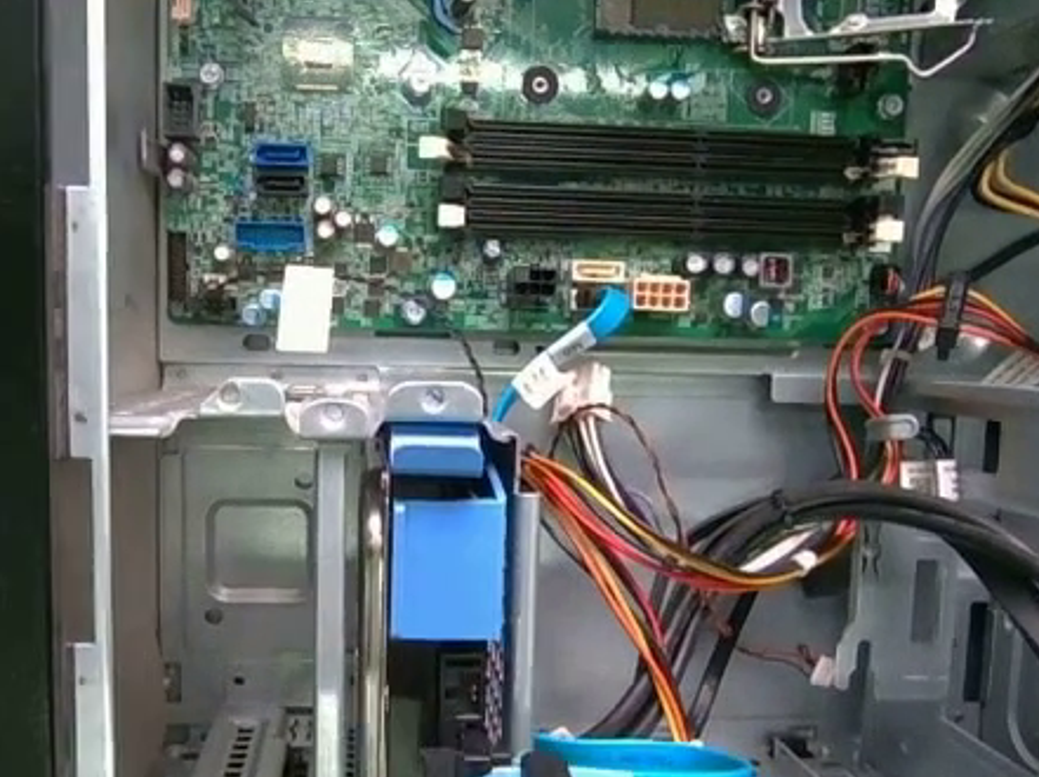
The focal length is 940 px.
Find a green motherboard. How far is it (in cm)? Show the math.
Pixel: (460, 85)
Opposite edges: (166, 100), (905, 100)
Apparent size = 905 - 166 = 739 px
Actual size ~ 24.4 cm
Distance from the camera = focal length * actual size / apparent size = 940 * 24.4 / 739 = 31.0 cm
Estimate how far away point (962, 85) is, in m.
0.32
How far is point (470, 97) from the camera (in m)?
0.30
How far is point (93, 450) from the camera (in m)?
0.16
